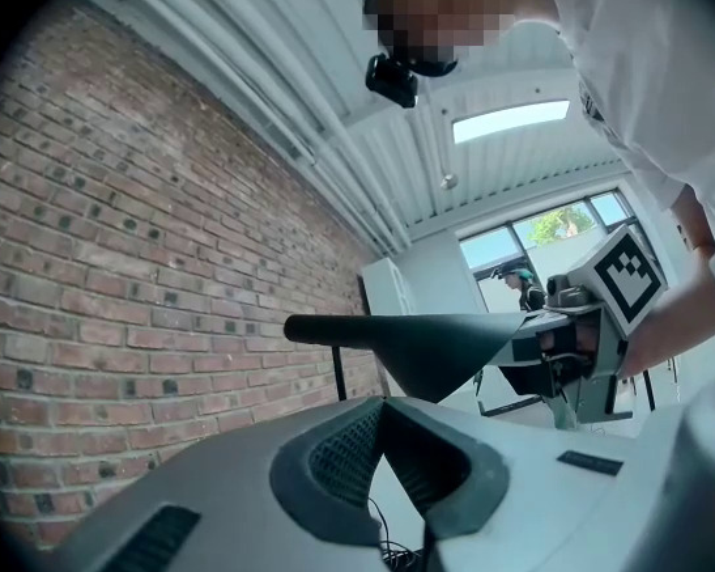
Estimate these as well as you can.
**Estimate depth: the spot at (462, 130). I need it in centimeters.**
120.3 cm

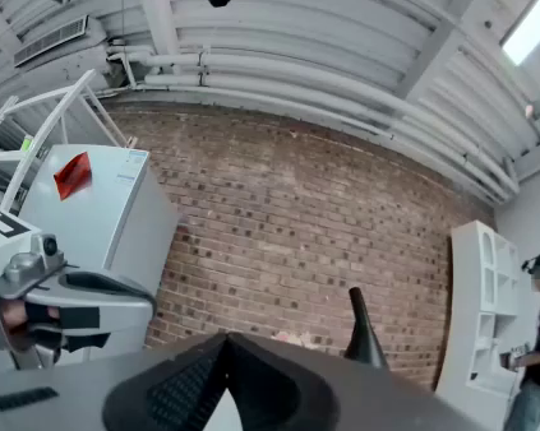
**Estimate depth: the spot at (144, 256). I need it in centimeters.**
67.3 cm

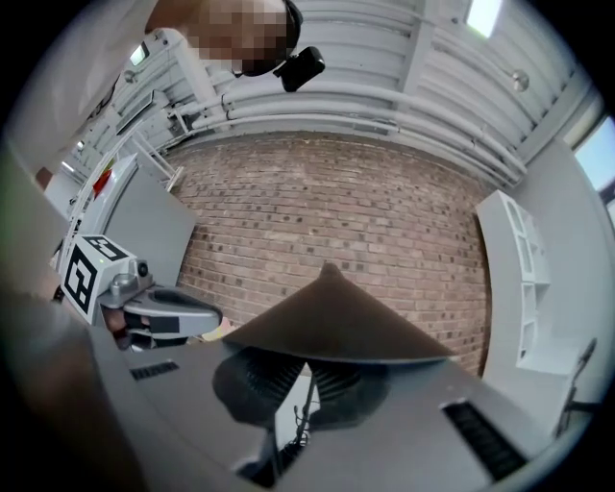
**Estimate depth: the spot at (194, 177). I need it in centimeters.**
105.1 cm

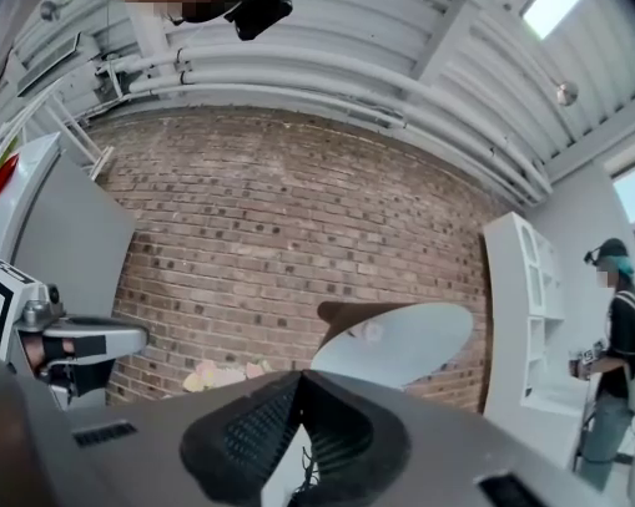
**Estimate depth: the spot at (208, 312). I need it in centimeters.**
69.1 cm

